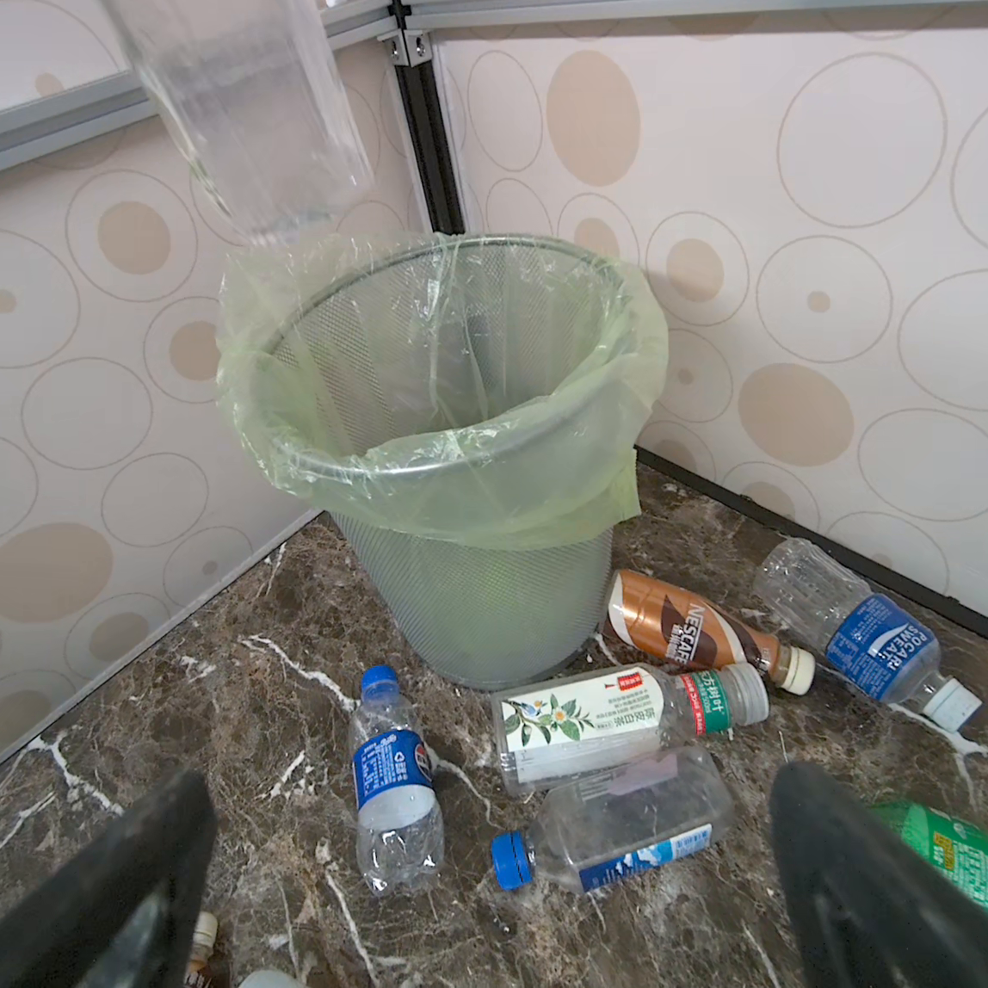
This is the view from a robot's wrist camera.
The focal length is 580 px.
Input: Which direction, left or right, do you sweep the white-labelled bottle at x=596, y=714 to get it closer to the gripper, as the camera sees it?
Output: Left
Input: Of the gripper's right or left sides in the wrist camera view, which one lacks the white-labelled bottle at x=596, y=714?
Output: Left
